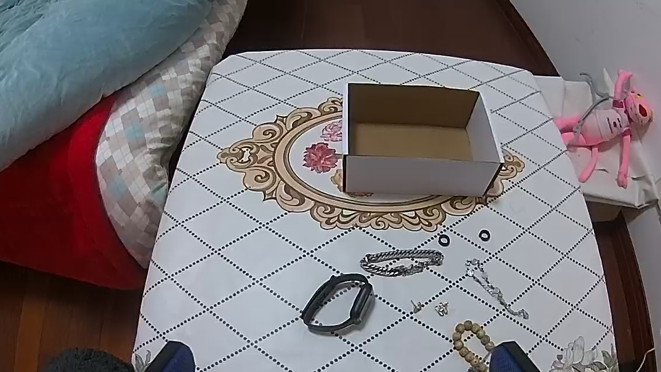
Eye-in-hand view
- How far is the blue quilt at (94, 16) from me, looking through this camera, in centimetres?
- It's 38.3 cm away.
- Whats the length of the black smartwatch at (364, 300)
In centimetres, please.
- About 7.6 cm.
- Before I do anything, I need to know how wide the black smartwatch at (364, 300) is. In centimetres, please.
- Roughly 5.3 cm.
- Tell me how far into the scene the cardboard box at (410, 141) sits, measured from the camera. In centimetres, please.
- That's 46.0 cm.
